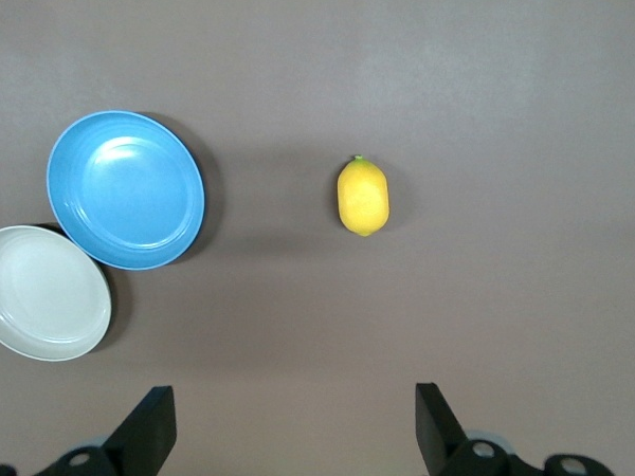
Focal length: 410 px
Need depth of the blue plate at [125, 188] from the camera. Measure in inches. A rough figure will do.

20 in

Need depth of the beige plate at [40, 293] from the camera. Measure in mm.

560 mm

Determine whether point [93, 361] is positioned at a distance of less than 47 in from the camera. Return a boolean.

true

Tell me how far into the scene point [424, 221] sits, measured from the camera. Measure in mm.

503 mm

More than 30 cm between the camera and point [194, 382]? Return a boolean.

true

